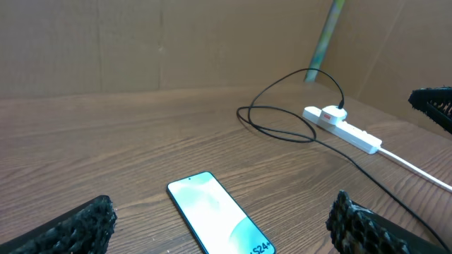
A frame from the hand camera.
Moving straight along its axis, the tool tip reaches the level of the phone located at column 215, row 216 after 0.146 metres.
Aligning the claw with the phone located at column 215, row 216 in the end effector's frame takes 0.014 metres to the left and 0.162 metres down.
